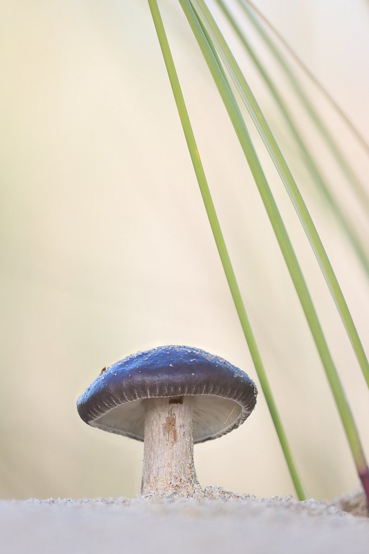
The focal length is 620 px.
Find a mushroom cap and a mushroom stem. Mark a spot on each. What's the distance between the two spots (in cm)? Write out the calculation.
Mushroom cap: pixel (168, 381), depth ~ 8.1 cm
Mushroom stem: pixel (168, 447), depth ~ 9.1 cm
Offset in the image plane ~ 1.1 cm
Depth offset = 9.1 - 8.1 = 1.0 cm
Distance = sqrt(offset in the image plane**2 + depth offset**2) = sqrt(1.1**2 + 1.0**2) = 1.5 cm
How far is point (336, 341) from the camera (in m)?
0.124
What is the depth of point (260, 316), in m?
0.131
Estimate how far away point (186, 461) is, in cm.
9.1
